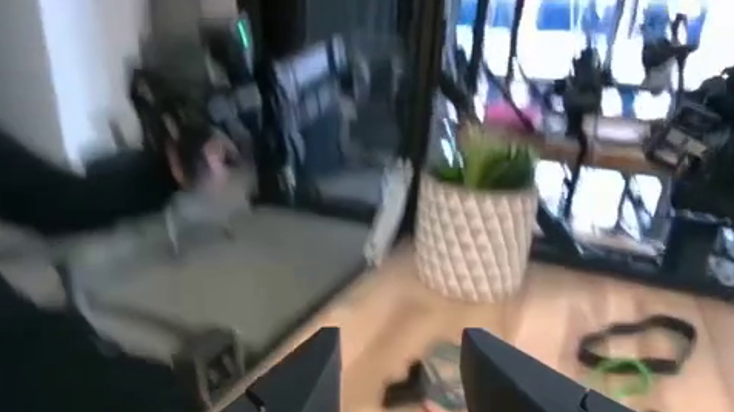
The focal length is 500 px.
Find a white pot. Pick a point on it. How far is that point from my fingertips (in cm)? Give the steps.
Where the fingertips would meet: pixel (414, 354), depth: about 10.9 cm
White pot: pixel (476, 225), depth: about 52.0 cm
Forward = object depth - fingertip depth = 52.0 - 10.9 = 41.1 cm
Right of the fingertips: about 10.4 cm
Down from the fingertips: about -6.4 cm
Distance = sqrt(forward^2 + right^2 + down^2) = sqrt(41.1^2 + 10.4^2 + (-6.4)^2) = 42.9 cm
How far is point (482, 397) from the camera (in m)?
0.094
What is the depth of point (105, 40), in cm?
269.3
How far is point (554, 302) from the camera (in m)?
0.568
